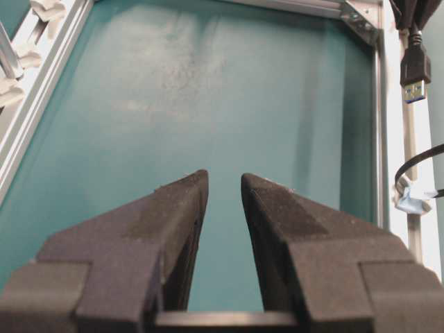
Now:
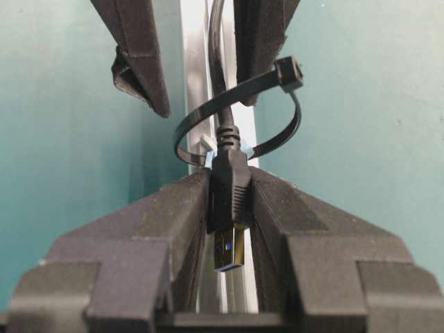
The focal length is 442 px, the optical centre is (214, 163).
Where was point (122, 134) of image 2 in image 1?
[327, 170]
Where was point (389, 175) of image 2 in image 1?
out of view
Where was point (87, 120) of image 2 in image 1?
[304, 156]
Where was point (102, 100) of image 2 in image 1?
[314, 146]
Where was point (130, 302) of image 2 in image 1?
on the gripper
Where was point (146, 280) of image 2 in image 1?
on the gripper
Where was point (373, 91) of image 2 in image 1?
out of view
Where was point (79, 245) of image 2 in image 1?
on the gripper
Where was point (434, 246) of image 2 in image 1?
out of view
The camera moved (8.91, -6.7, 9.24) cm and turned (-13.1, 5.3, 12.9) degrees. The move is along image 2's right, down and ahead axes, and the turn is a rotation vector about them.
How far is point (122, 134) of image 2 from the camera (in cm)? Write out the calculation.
In image 1: (327, 170)
Lens distortion: small
Without the rotation = (327, 170) rotated by (13.1, -5.3, -12.9) degrees = (274, 48)
Parallax in x = 274 - 122 = 152 px
Pixels from centre = 274 - 214 = 60 px
Depth = (focal length · move right - pixels from centre · move ahead) / parallax = (442 · 8.91 - 60 · 9.24) / 152 = (3938.22 - 554.4) / 152 = 3383.82 / 152 = 22.3 cm
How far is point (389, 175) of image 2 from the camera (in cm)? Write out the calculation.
In image 1: out of view, so can't triangulate
Depth by eye ≈ 22.2 cm
